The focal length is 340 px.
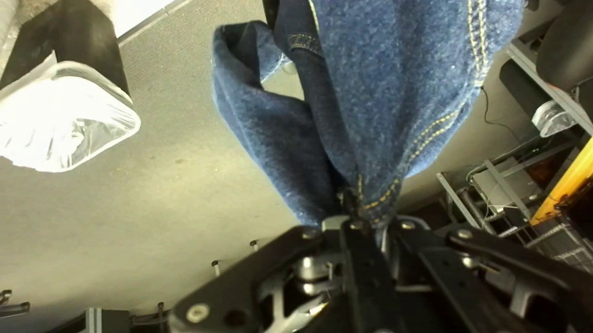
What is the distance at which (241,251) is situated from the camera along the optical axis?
3.844m

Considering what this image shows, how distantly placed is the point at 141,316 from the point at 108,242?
7.020ft

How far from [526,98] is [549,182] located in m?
1.686

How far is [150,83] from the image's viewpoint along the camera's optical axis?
5.499 feet

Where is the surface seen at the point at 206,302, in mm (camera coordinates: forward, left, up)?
(89, 24, -36)

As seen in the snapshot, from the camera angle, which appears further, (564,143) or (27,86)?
(564,143)

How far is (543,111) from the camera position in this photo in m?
2.180

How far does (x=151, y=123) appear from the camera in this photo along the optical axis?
6.192ft

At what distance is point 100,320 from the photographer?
12.243 feet

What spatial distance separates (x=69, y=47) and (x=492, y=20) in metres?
1.236

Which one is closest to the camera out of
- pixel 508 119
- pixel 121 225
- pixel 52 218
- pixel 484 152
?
pixel 52 218

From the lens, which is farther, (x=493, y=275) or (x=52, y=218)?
(x=52, y=218)

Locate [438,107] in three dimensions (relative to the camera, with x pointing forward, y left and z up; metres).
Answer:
(0.147, -0.061, 0.026)

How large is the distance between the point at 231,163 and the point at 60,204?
112.7cm

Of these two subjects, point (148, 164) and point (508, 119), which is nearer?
point (148, 164)

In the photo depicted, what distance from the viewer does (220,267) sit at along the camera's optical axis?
12.853 feet

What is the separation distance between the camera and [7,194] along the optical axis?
6.560 ft

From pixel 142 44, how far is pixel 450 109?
1.638 meters

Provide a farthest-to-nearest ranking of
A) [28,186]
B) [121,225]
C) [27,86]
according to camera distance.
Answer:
[121,225] → [28,186] → [27,86]

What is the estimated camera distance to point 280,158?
0.170 m

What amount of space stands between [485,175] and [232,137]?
2.918 meters

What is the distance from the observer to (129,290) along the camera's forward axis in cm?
372.3

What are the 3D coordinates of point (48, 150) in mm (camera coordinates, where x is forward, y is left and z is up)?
(1151, 843, 56)
